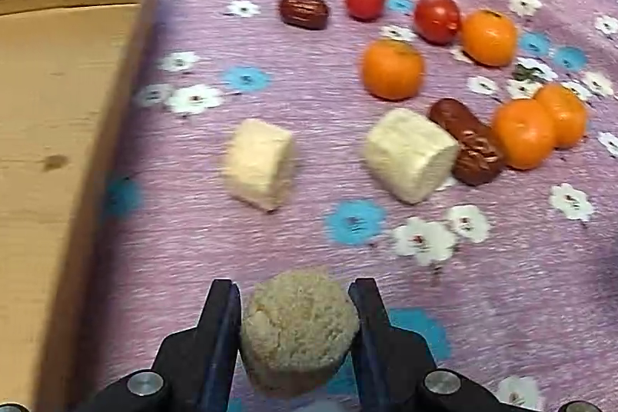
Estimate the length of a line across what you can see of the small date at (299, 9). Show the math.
Physical span ~ 3.2 cm
Opposite edges: (277, 4), (329, 16)
Apparent span = sqrt((329 - 277)**2 + (16 - 4)**2) = 53 px
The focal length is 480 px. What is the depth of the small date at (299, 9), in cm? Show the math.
Distance = focal length * physical span / apparent span = 480 * 3.2 / 53 = 29.0 cm
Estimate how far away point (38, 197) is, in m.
0.184
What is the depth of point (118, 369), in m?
0.147
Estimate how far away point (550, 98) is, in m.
0.214
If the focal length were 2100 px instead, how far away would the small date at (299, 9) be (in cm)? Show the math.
Distance = focal length * physical span / apparent span = 2100 * 3.2 / 53 = 126.8 cm
